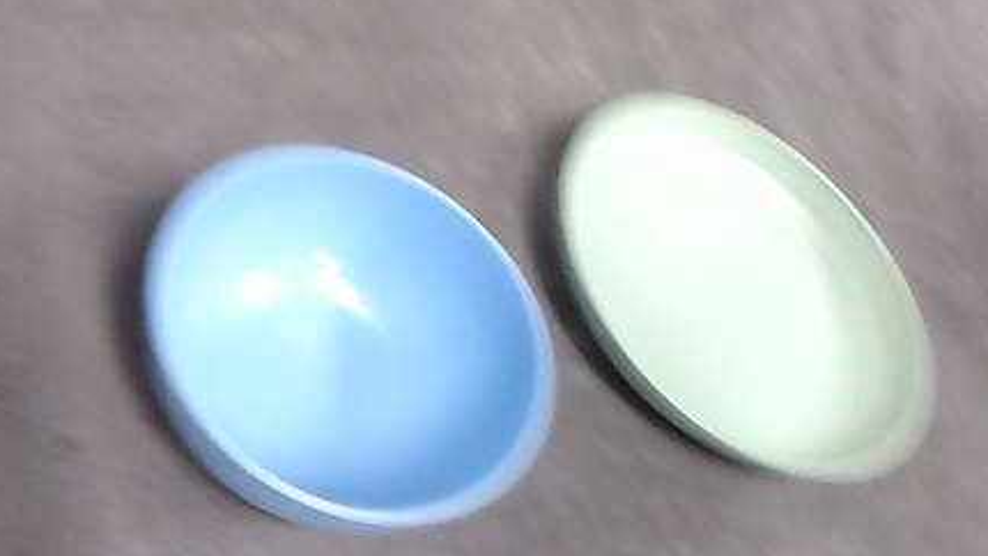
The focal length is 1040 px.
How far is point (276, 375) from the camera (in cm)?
36.9
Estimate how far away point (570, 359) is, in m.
0.442
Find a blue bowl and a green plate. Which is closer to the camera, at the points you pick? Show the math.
Blue bowl: at (350, 350), depth ≈ 38.7 cm
Green plate: at (745, 297), depth ≈ 50.2 cm
Depths: 38.7 < 50.2
Answer: blue bowl
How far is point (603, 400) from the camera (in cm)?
43.8
